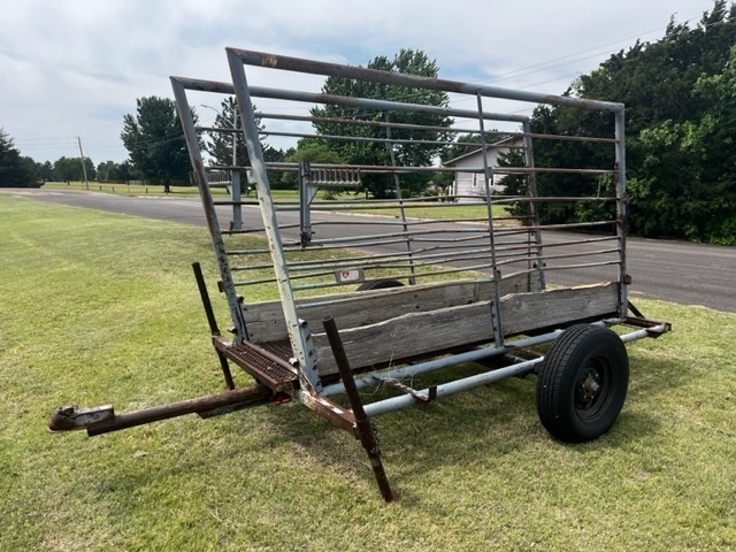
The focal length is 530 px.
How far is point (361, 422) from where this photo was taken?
2496mm

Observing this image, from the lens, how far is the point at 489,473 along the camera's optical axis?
2.85m

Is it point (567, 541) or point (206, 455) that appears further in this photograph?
point (206, 455)

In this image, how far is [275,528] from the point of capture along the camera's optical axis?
8.01ft

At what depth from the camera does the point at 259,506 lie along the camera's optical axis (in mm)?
2602

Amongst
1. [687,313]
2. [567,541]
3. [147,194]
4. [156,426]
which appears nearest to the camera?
[567,541]

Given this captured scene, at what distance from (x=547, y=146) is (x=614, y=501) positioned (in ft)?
62.4

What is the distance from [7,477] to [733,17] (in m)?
28.7

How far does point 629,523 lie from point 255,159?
2.46m

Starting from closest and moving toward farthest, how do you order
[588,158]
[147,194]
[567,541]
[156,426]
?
1. [567,541]
2. [156,426]
3. [588,158]
4. [147,194]

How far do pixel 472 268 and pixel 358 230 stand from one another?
13.2m

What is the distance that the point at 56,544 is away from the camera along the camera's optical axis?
238cm

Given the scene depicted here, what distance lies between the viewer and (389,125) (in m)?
3.86

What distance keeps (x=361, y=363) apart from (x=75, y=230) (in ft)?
51.5

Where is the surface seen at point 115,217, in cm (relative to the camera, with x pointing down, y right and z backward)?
(-235, -1021, -2127)

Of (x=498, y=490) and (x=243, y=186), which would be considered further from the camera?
(x=243, y=186)

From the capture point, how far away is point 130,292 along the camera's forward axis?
7680 mm

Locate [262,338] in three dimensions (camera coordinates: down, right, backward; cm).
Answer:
(44, -74, -370)

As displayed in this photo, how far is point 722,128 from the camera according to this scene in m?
16.2

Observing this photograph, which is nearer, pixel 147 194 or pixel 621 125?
pixel 621 125

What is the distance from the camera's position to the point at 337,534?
7.82 feet

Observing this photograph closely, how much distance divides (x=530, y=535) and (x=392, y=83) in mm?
2373

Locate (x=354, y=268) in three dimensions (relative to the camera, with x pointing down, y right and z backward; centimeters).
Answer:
(-4, -8, -316)
